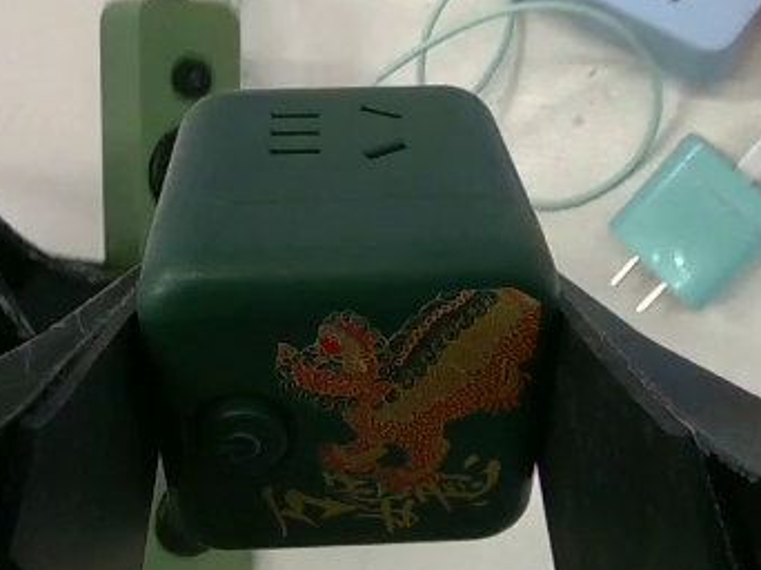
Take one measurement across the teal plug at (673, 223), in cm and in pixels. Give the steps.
Real size ≈ 4.0 cm
Endpoints: (638, 192), (735, 278)
Size in the image = √((735 − 638)² + (278 − 192)²) = 130 px
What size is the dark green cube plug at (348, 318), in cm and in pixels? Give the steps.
Real size ≈ 7.3 cm
Endpoints: (342, 89), (355, 543)
Size in the image = √((355 − 342)² + (543 − 89)²) = 454 px
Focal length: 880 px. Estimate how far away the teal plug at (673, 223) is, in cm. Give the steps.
Depth = focal length × real size ÷ size in the image = 880 × 4.0 ÷ 130 = 27.1 cm
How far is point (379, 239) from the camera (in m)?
0.112
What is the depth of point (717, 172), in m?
0.274
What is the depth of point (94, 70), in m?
0.460
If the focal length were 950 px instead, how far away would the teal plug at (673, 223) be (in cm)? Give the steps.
Depth = focal length × real size ÷ size in the image = 950 × 4.0 ÷ 130 = 29.2 cm
